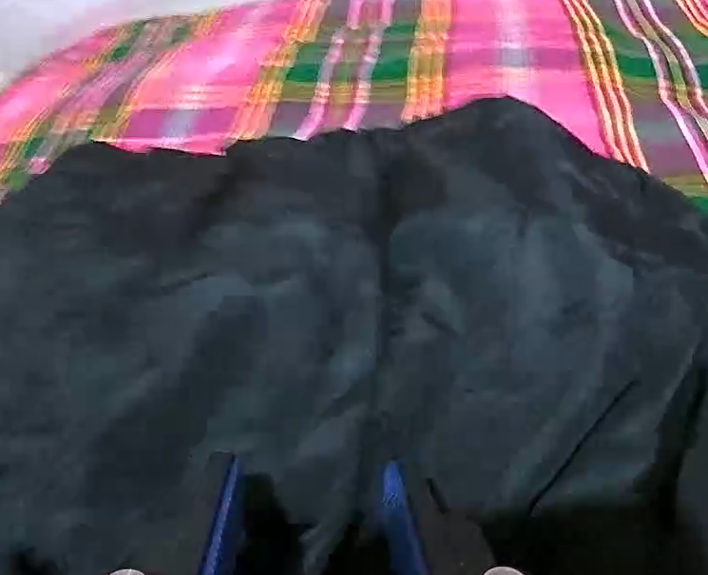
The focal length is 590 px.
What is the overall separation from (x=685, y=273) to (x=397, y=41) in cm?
41.2

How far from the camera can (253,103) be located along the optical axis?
0.46m

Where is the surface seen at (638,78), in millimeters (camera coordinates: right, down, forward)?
(224, -166, 401)

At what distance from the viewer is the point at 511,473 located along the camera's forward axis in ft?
0.39

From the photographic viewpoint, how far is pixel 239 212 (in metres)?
0.19

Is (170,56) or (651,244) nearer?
(651,244)

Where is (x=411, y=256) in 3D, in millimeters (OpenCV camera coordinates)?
(16, -9, 164)

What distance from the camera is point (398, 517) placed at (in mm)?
92

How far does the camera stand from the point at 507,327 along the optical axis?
143 mm

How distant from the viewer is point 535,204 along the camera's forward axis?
0.17m

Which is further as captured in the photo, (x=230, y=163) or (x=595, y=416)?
(x=230, y=163)

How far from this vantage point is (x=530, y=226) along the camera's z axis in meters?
0.16

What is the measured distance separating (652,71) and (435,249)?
1.201ft

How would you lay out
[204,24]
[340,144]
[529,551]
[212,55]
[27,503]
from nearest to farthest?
[529,551], [27,503], [340,144], [212,55], [204,24]

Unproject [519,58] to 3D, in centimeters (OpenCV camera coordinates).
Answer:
(13.6, -18.6, 43.8)

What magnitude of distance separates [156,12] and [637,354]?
0.78m

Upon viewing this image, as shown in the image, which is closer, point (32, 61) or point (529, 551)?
point (529, 551)

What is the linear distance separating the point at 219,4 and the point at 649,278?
702 millimetres

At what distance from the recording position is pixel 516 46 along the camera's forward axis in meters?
0.45

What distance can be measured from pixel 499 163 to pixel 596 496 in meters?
0.12

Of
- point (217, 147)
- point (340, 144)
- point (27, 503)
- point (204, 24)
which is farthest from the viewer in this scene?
point (204, 24)

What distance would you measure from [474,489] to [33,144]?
0.55 m

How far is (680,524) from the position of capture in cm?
10.7
